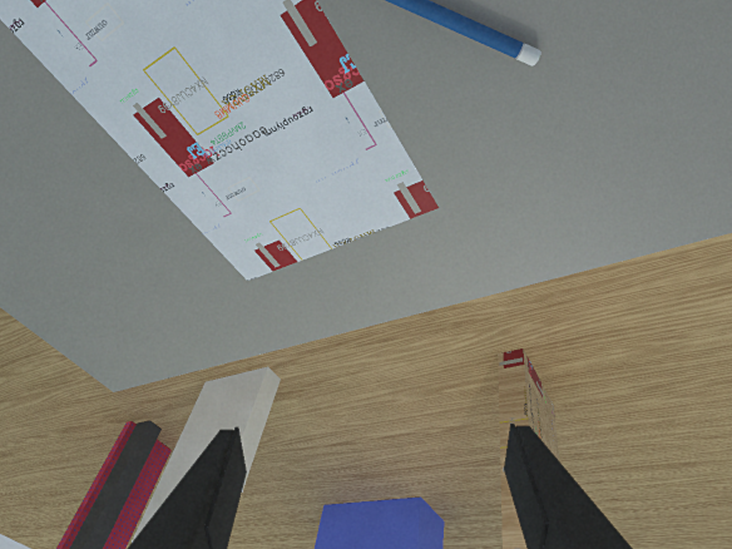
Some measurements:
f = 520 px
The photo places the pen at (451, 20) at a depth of 1.0 ft.
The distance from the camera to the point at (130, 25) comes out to 1.2 ft.
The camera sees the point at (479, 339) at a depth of 5.2 ft.
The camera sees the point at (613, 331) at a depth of 4.8 ft.
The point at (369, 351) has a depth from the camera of 5.6 ft.
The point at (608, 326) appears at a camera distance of 4.8 ft.
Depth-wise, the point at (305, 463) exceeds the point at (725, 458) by 1.8 ft.
